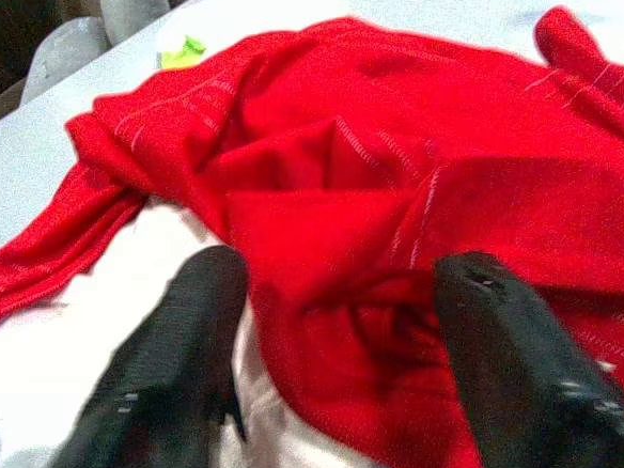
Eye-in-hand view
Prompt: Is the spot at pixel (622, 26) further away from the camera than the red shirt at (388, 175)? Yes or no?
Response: Yes.

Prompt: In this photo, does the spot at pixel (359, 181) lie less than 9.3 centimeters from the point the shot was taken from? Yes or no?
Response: No.

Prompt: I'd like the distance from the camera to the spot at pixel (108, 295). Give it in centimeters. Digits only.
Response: 15.5

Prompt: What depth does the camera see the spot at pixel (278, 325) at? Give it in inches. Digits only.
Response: 4.6

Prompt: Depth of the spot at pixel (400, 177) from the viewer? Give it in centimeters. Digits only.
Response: 12.4

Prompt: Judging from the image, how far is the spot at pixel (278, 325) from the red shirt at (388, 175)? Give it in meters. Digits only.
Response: 0.052

